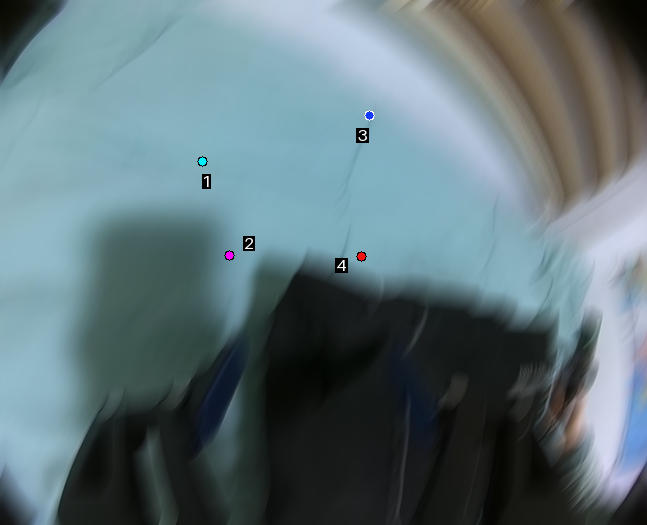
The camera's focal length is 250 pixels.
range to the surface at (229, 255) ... 0.171 m.
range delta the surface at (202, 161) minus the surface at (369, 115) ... -0.152 m.
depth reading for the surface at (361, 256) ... 0.298 m.
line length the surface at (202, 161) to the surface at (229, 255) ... 0.087 m.
